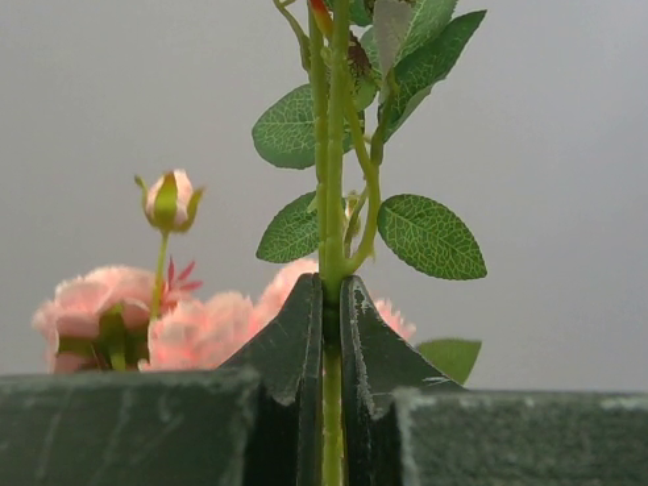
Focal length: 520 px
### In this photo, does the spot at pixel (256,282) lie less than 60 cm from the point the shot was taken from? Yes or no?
Yes

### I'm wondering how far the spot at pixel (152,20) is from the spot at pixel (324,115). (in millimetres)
Approximately 377 mm

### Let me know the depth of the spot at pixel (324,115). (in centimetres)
Approximately 13 cm

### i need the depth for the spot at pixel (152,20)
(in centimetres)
Approximately 43 cm

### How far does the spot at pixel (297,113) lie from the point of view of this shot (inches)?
Approximately 6 in

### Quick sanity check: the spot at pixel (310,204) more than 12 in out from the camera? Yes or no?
No

